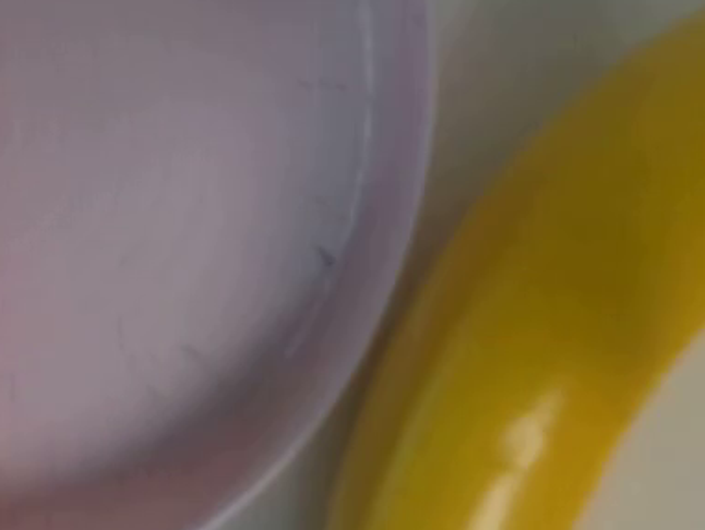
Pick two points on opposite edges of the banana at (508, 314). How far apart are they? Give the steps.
True size ≈ 3.6 cm
Edges: (433, 270), (646, 395)
Apparent size = √((646 - 433)² + (395 - 270)²) = 247 px
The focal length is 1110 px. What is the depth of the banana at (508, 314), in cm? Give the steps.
Depth = focal length × true size / apparent size = 1110 × 3.6 / 247 = 16.2 cm
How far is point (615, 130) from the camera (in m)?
0.155
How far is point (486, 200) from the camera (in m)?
0.171
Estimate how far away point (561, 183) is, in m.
0.157
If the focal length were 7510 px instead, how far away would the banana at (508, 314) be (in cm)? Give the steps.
Depth = focal length × true size / apparent size = 7510 × 3.6 / 247 = 109.5 cm
